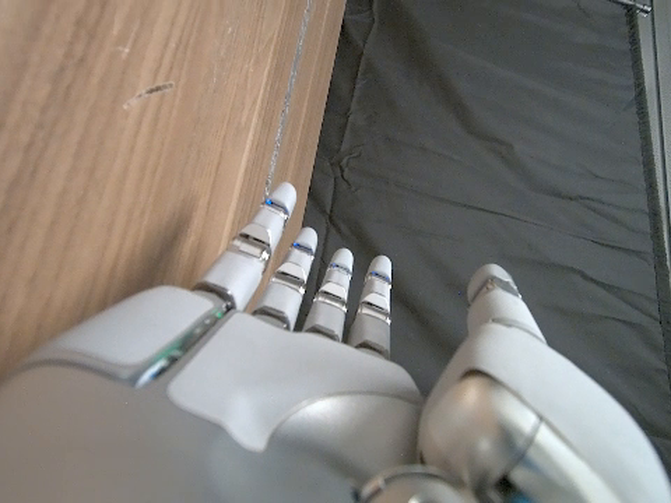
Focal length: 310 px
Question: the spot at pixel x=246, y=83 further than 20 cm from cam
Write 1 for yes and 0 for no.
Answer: 1

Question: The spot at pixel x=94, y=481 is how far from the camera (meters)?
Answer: The spot at pixel x=94, y=481 sits about 0.044 m away.

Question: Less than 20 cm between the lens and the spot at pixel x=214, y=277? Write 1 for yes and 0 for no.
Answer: 1

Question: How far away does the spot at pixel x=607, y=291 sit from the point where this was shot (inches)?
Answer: Roughly 25.2 in.

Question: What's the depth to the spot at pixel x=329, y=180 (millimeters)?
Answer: The spot at pixel x=329, y=180 sits about 659 mm away.

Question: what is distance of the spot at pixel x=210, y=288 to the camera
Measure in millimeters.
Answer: Roughly 94 mm.

